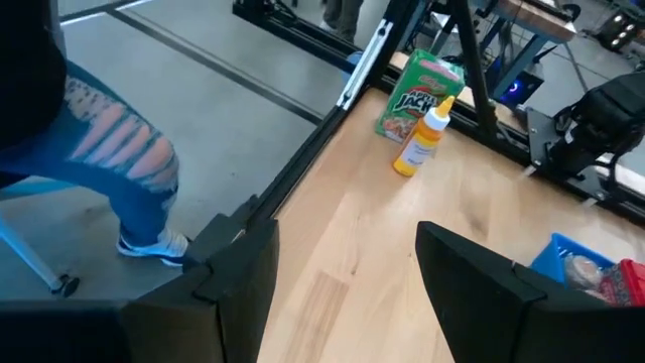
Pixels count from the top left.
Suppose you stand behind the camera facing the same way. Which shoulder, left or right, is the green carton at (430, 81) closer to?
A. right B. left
A.
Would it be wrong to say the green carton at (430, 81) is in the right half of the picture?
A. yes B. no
B.
